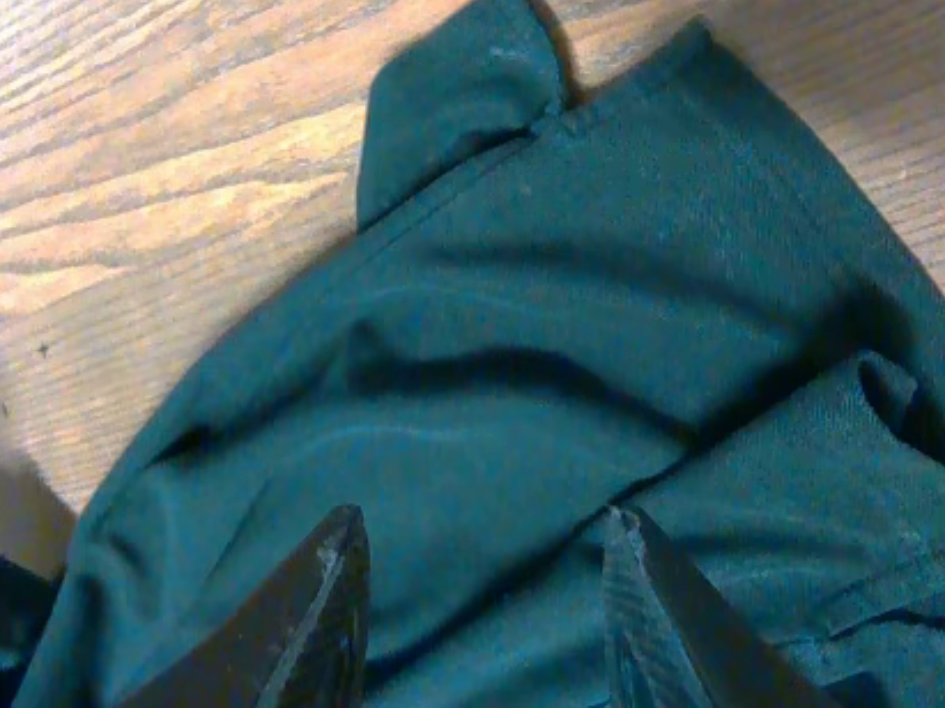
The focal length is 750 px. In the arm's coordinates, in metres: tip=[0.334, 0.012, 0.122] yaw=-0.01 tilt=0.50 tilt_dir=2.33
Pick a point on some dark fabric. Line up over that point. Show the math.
Dark fabric: pixel (624, 318)
Spot straight below the gripper: (650, 381)
Error right in the image ≈ -0.008 m
Error up in the image ≈ 0.019 m
Image right, in the arm's axes = (cos(yaw), sin(yaw)) = (cos(-0.01), sin(-0.01)) = (1.000, -0.010)
Image up, in the arm's axes = (-sin(yaw), cos(yaw)) = (0.010, 1.000)
Move = error right · image right + error up · image up = -0.008 · (1.000, -0.010) + 0.019 · (0.010, 1.000) = (-0.008, 0.019) m
New position = tip + move = (0.334, 0.012) + (-0.008, 0.019) = (0.326, 0.031) m
Distance to move = √((-0.008)² + 0.019²) = 0.021 m
Lined up to begin with (within 0.02 m)? 0.021 ≥ 0.02, so no
